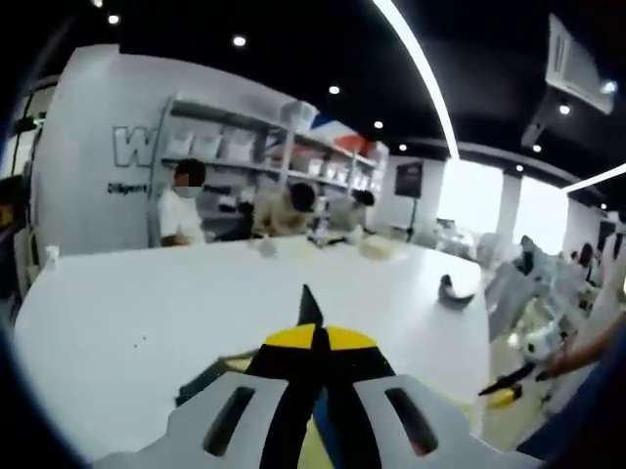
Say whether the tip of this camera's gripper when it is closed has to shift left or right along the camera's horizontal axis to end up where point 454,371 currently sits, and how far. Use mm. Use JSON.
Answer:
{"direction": "right", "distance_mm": 322}

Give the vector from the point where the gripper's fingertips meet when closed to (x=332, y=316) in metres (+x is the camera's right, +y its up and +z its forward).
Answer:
(0.042, -0.178, 0.427)

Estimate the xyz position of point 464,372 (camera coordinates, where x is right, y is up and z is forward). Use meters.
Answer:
(0.346, -0.327, 0.316)

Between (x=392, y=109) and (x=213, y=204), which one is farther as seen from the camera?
(x=392, y=109)

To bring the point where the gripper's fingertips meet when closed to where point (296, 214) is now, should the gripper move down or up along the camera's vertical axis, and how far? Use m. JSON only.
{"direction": "up", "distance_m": 0.235}

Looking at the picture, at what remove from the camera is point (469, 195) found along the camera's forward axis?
4296mm

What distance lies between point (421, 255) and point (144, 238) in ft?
9.451

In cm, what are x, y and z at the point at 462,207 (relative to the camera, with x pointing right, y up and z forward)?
(376.5, 71.0, 445.5)

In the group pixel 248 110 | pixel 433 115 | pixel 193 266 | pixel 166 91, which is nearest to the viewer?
pixel 193 266

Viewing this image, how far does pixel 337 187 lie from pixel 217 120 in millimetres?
2659

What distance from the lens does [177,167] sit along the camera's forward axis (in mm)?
1209

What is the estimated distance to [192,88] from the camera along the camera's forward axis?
1.771m

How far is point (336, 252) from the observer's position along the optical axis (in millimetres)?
1176

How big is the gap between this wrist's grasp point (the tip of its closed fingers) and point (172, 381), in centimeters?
33.6

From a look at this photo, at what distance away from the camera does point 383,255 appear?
1258mm

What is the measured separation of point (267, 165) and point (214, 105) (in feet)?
3.556

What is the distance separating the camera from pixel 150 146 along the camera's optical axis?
1663 mm

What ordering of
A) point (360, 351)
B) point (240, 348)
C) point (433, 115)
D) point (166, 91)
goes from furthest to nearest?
point (433, 115) → point (166, 91) → point (240, 348) → point (360, 351)

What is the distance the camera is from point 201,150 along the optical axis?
1743mm

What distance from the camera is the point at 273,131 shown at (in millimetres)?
2687

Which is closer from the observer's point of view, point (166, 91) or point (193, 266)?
point (193, 266)

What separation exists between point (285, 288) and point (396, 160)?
18.251 ft

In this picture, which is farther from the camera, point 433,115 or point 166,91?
point 433,115

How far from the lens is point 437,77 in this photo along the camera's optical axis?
198.7 centimetres

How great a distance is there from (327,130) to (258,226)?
2.809 meters

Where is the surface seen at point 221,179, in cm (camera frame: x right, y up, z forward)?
(-131.3, 75.5, 254.3)

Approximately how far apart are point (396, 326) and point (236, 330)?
0.429 meters
